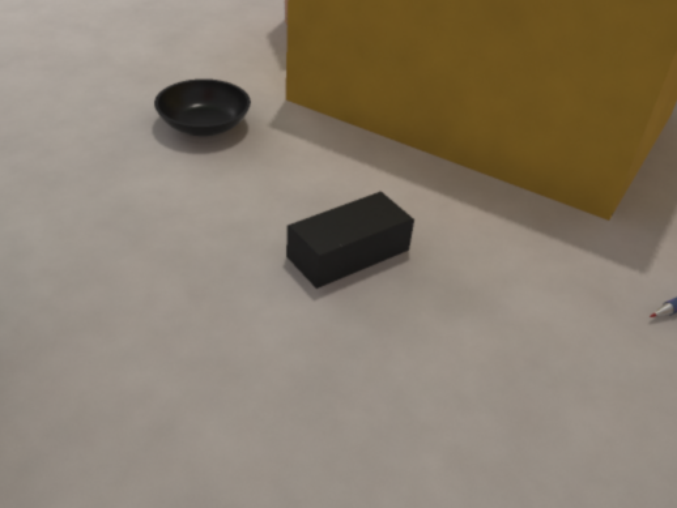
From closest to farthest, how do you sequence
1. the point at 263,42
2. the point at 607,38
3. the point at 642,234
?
the point at 607,38 → the point at 642,234 → the point at 263,42

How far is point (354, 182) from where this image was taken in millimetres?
592

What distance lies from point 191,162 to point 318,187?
0.346ft

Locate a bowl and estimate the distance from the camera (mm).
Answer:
(203, 106), 656 mm

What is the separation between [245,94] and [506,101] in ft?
0.724

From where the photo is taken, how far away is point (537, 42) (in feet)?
1.742

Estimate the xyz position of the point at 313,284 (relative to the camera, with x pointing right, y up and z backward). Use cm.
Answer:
(-1.7, -2.0, -49.5)

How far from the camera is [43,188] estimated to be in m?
0.557

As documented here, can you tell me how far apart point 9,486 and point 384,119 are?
40.9 centimetres

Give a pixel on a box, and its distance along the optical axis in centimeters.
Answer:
(348,238), 49.1 centimeters

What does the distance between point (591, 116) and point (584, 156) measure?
0.032m

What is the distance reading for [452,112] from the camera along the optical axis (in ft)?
1.961

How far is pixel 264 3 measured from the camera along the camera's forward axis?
2.780ft

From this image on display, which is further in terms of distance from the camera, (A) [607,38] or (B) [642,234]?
(B) [642,234]

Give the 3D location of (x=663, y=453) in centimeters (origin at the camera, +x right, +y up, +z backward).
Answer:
(17.9, -11.0, -41.4)

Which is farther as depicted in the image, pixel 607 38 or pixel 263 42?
pixel 263 42

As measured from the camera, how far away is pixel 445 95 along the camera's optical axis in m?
0.593

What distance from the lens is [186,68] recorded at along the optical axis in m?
0.717

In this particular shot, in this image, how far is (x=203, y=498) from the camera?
0.372 metres
